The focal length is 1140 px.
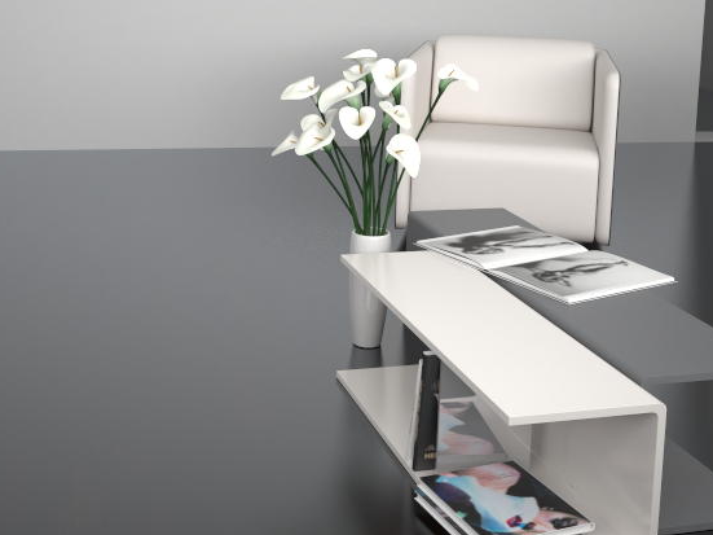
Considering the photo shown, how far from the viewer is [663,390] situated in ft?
9.68

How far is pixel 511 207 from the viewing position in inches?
159

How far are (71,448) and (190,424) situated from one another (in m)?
0.27

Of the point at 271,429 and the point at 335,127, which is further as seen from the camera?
the point at 335,127

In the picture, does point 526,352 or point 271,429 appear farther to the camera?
point 271,429

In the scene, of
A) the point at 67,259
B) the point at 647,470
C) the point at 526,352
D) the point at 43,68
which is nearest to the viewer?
the point at 647,470

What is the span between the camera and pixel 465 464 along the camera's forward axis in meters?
2.41

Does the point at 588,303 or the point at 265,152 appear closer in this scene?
the point at 588,303

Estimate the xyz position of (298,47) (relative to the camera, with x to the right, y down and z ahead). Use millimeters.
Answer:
(-296, -1115, 5721)

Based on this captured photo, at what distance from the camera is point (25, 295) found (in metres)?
3.43

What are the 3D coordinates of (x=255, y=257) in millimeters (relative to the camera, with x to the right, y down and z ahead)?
(-344, -37, 3919)

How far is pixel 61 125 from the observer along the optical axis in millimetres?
5521

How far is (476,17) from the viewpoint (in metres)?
5.93

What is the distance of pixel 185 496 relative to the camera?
232 cm

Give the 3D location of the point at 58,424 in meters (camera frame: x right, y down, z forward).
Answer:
(-0.66, 0.34, 2.60)

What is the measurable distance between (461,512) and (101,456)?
2.53 feet

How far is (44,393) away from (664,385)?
1530mm

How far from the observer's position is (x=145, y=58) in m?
5.53

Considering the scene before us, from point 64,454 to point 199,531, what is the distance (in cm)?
43

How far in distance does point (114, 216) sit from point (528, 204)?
1563mm

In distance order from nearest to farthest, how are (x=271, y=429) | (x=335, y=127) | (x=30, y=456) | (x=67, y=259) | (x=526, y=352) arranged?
(x=526, y=352)
(x=30, y=456)
(x=271, y=429)
(x=67, y=259)
(x=335, y=127)

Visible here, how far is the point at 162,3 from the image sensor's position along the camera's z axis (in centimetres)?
548

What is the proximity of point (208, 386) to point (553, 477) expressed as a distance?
0.87 metres
